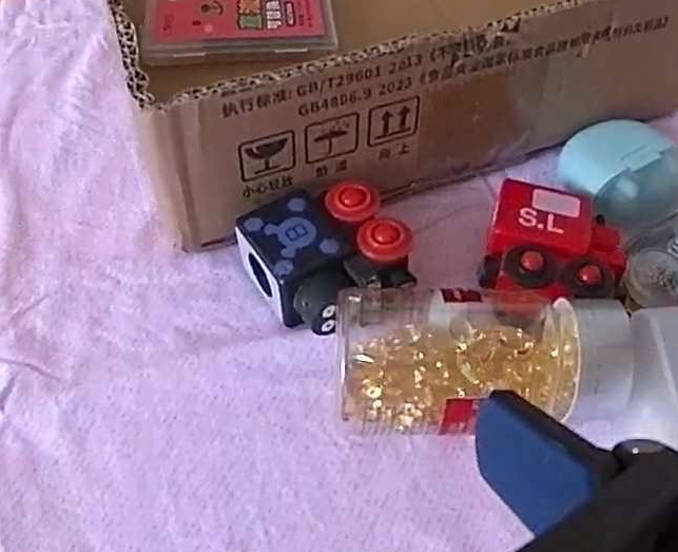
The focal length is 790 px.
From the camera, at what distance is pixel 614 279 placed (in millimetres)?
266

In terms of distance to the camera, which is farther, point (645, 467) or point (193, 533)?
point (193, 533)

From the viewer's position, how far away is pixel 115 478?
24.3cm

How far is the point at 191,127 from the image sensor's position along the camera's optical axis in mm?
246

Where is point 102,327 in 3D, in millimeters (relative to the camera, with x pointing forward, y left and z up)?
(277, 85, -20)

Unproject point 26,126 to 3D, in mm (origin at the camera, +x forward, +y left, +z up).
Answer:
(341, 144, 69)

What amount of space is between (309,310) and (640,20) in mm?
177

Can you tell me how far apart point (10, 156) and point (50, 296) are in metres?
0.085

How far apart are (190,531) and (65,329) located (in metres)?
0.092

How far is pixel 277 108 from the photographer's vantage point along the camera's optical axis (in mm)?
253

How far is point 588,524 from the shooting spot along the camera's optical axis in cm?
8.2

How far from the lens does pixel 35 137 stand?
33.6 cm

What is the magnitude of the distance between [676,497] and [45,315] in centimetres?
24.3

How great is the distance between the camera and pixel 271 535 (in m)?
0.234

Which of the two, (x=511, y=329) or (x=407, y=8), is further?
(x=407, y=8)

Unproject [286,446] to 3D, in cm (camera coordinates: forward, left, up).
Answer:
(25.2, 1.6, -5.6)

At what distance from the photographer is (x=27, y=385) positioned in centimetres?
25.9

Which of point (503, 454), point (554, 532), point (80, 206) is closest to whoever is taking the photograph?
point (554, 532)

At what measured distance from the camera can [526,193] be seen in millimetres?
285

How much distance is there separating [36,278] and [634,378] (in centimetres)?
21.7

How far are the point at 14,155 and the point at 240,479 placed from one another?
0.186m

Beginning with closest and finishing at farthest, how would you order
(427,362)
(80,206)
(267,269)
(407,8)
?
1. (427,362)
2. (267,269)
3. (80,206)
4. (407,8)
